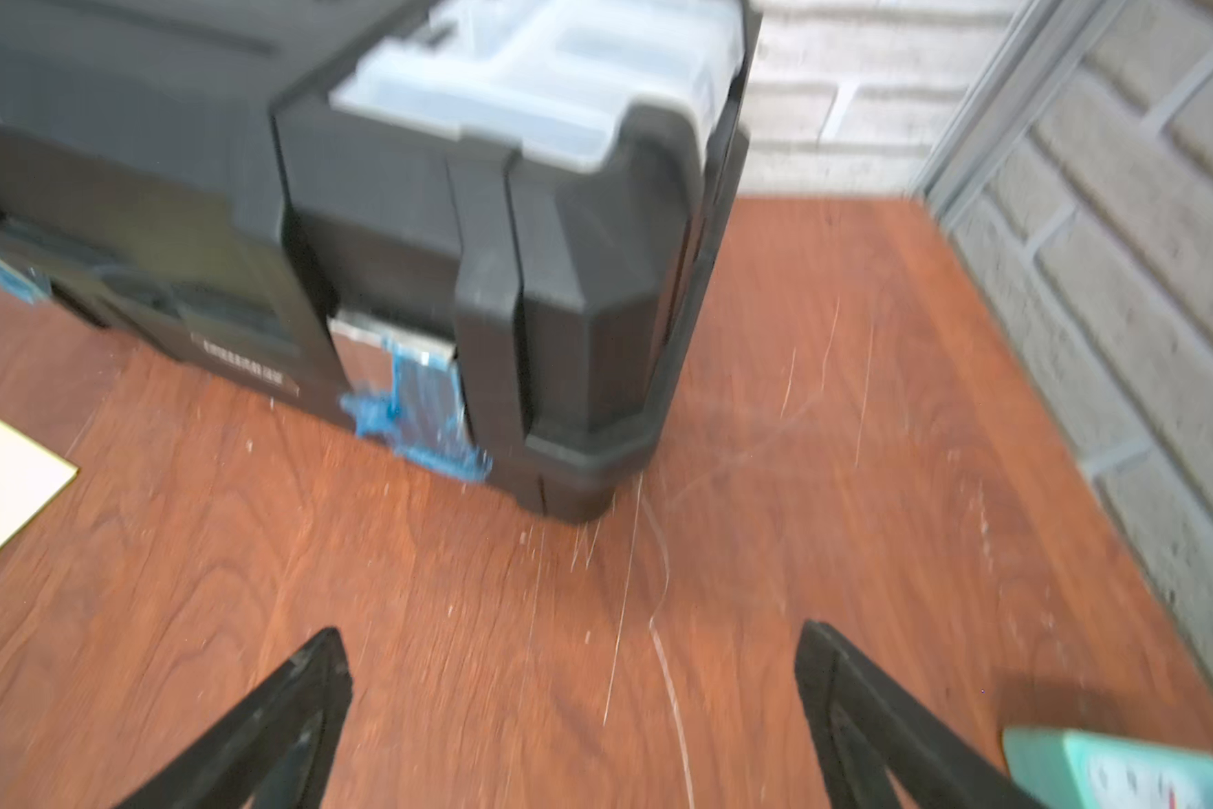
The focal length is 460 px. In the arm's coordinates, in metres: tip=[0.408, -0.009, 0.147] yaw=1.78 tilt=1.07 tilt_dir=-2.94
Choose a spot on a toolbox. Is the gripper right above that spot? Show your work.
Toolbox: pixel (381, 198)
Where the gripper would land: (574, 699)
Gap right in the image ≈ -0.055 m
Gap up in the image ≈ 0.102 m
Image right, in the arm's axes = (cos(yaw), sin(yaw)) = (cos(1.78), sin(1.78)) = (-0.208, 0.978)
Image up, in the arm's axes = (-sin(yaw), cos(yaw)) = (-0.978, -0.208)
Move = gap right × image right + gap up × image up = -0.055 × (-0.208, 0.978) + 0.102 × (-0.978, -0.208) = (-0.088, -0.075) m
Goal = tip + move = (0.408, -0.009) + (-0.088, -0.075) = (0.320, -0.084) m
Distance to move = √((-0.088)² + (-0.075)²) = 0.116 m
Lined up (within 0.02 m)? 0.116 ≥ 0.02, so no
